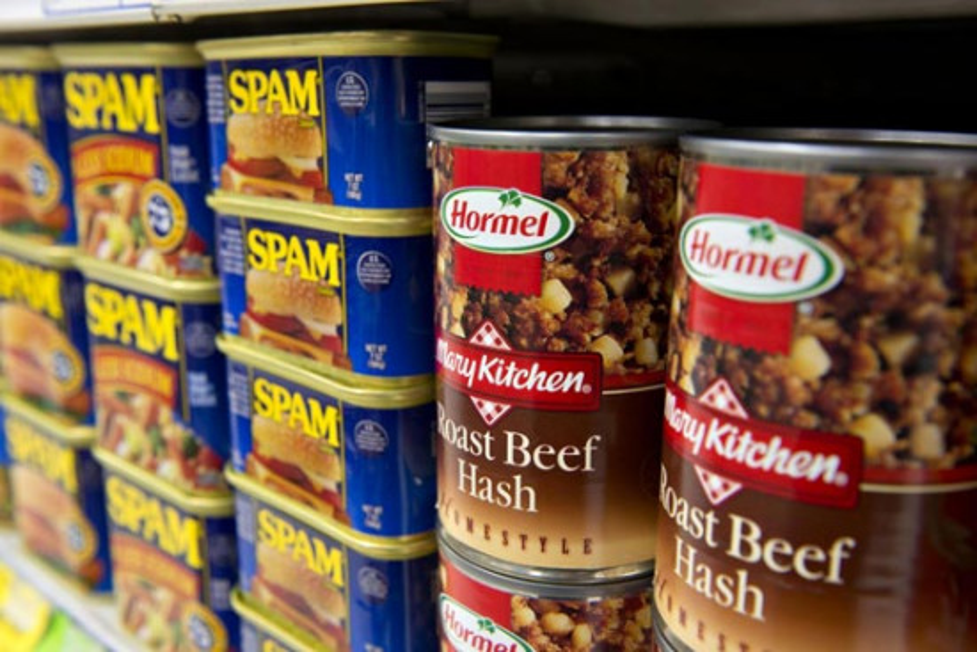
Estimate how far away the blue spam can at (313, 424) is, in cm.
33.5
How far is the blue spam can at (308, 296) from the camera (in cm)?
32.3
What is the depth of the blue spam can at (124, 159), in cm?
39.1
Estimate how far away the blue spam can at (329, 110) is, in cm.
31.1
